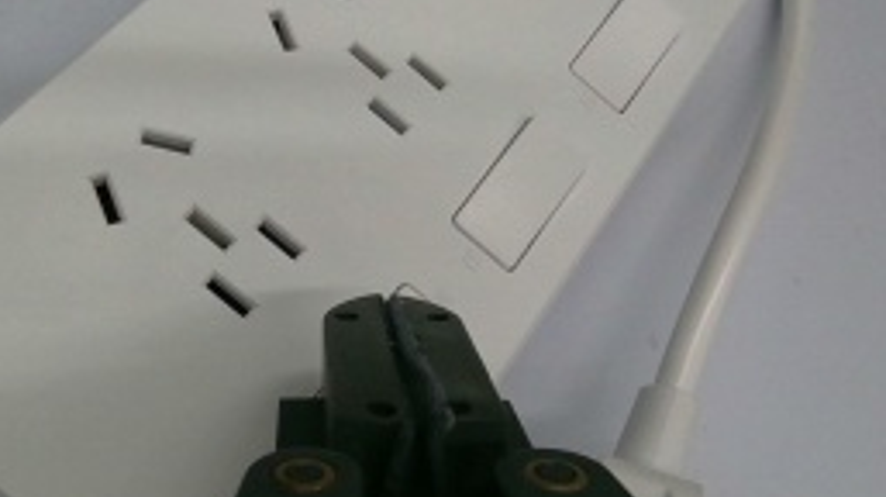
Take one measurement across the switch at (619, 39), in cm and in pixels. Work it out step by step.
Physical size ≈ 1.4 cm
Edges: (600, 25), (655, 67)
Size in the image = √((655 − 600)² + (67 − 25)²) = 69 px
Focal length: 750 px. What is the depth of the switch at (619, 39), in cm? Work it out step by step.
Depth = focal length × physical size ÷ size in the image = 750 × 1.4 ÷ 69 = 15.2 cm
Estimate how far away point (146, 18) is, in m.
0.12
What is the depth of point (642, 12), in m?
0.15
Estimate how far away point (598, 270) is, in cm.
16.4
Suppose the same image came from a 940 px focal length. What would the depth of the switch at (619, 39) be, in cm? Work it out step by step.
Depth = focal length × physical size ÷ size in the image = 940 × 1.4 ÷ 69 = 19.1 cm
